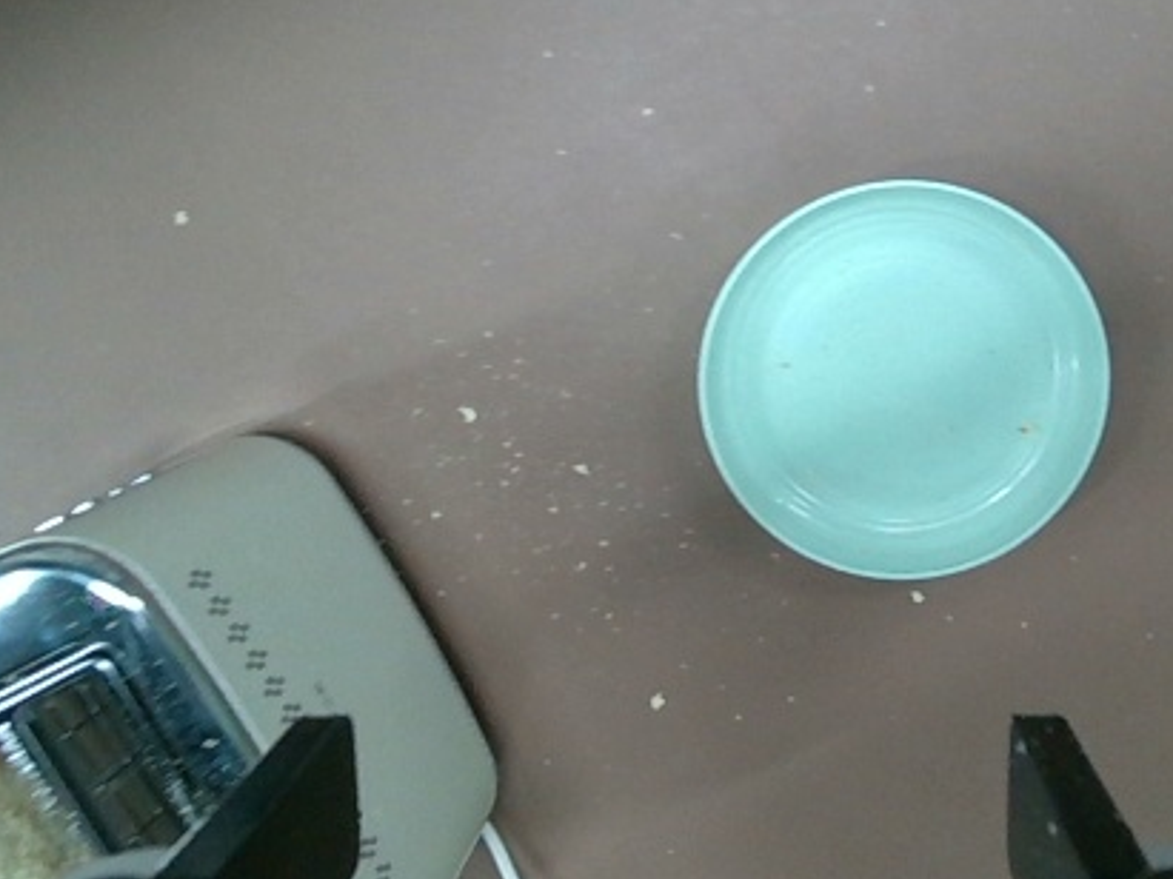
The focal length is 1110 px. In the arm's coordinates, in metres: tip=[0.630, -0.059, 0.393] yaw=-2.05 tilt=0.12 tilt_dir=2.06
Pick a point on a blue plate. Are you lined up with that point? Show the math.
Blue plate: at (903, 366)
Spot straight below the gripper: (789, 299)
Error right in the picture ≈ 0.056 m
Error up in the picture ≈ -0.035 m
Picture right, in the arm's axes = (cos(yaw), sin(yaw)) = (cos(-2.05), sin(-2.05)) = (-0.461, -0.887)
Picture up, in the arm's axes = (-sin(yaw), cos(yaw)) = (0.887, -0.461)
Move = error right * picture right + error up * picture up = 0.056 * (-0.461, -0.887) + (-0.035) * (0.887, -0.461) = (-0.057, -0.034) m
Goal = tip + move = (0.630, -0.059) + (-0.057, -0.034) = (0.573, -0.093) m
Distance to move = sqrt((-0.057)^2 + (-0.034)^2) = 0.066 m
Lined up (within 0.02 m)? 0.066 >= 0.02, so no
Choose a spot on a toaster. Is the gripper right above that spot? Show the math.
Toaster: at (135, 649)
Spot straight below the gripper: (789, 299)
Error right in the picture ≈ -0.237 m
Error up in the picture ≈ -0.099 m
Picture right, in the arm's axes = (cos(yaw), sin(yaw)) = (cos(-2.05), sin(-2.05)) = (-0.461, -0.887)
Picture up, in the arm's axes = (-sin(yaw), cos(yaw)) = (0.887, -0.461)
Move = error right * picture right + error up * picture up = -0.237 * (-0.461, -0.887) + (-0.099) * (0.887, -0.461) = (0.021, 0.256) m
Goal = tip + move = (0.630, -0.059) + (0.021, 0.256) = (0.651, 0.197) m
Distance to move = sqrt(0.021^2 + 0.256^2) = 0.257 m
Lined up (within 0.02 m)? 0.257 >= 0.02, so no
